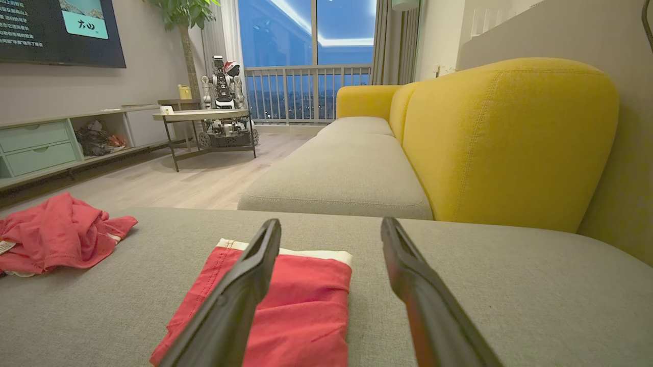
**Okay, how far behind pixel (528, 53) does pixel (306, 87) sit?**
2.64 meters

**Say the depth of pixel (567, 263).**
0.34 meters

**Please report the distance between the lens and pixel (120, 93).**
2.25 meters

